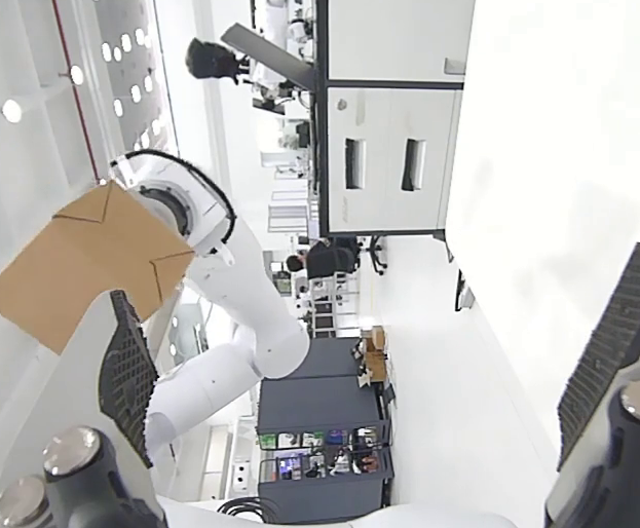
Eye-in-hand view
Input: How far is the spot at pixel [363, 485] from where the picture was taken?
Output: 544.1 cm.
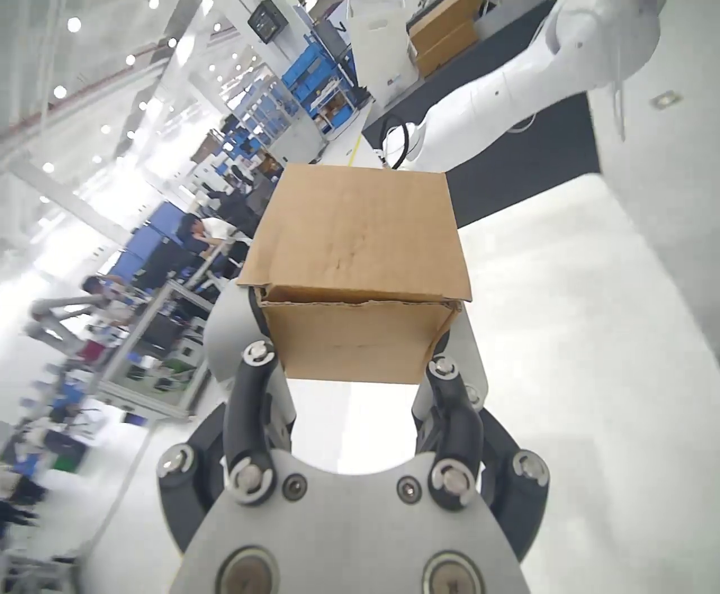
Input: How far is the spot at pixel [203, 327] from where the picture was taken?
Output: 303.8 cm.
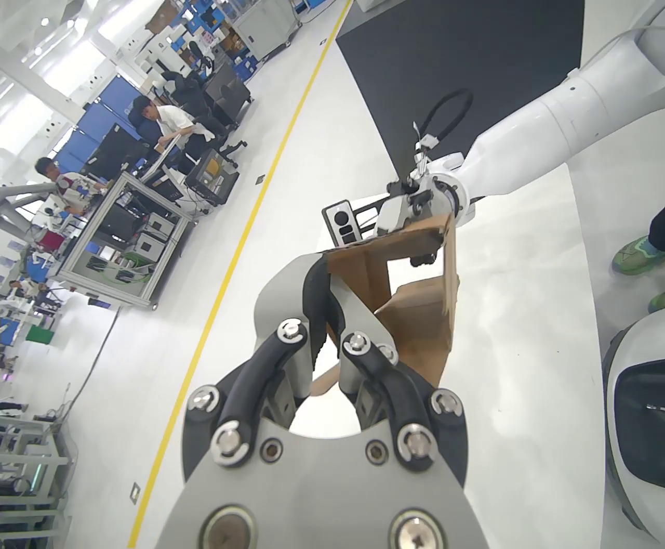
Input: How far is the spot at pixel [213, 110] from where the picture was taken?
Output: 344.4 cm.
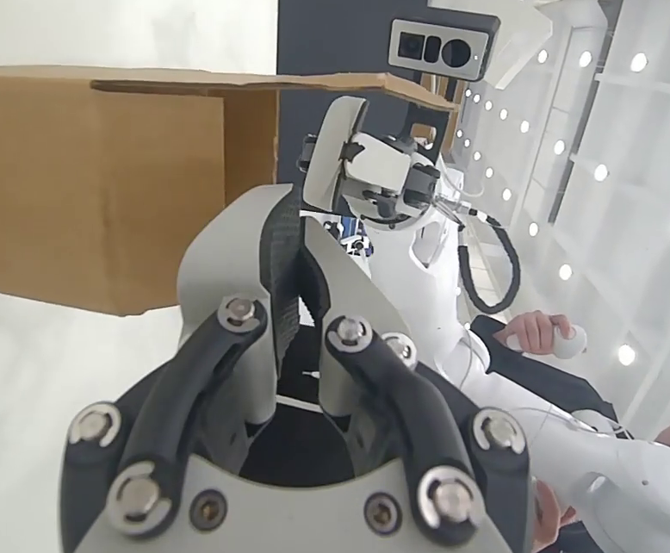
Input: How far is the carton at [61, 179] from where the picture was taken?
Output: 11.8 cm.
